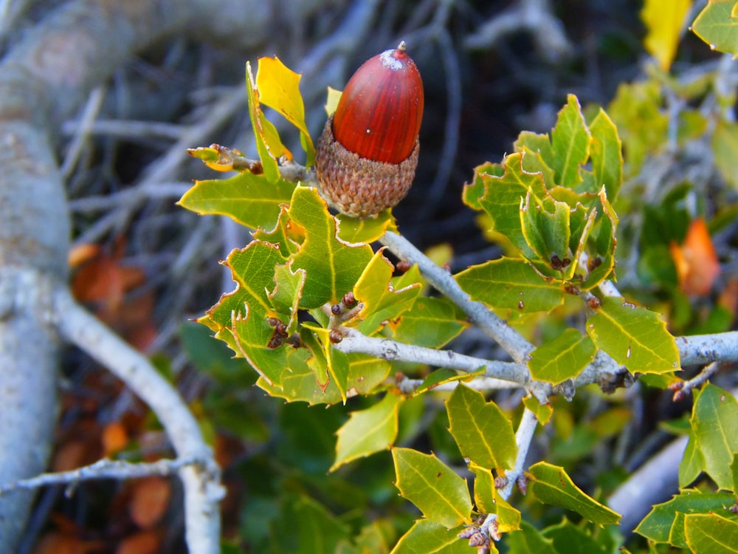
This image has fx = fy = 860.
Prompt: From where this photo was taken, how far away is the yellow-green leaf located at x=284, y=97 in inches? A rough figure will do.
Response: about 6 inches

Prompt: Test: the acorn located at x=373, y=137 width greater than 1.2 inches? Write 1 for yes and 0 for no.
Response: 0

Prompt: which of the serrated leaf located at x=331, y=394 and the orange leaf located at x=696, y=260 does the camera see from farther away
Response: the orange leaf

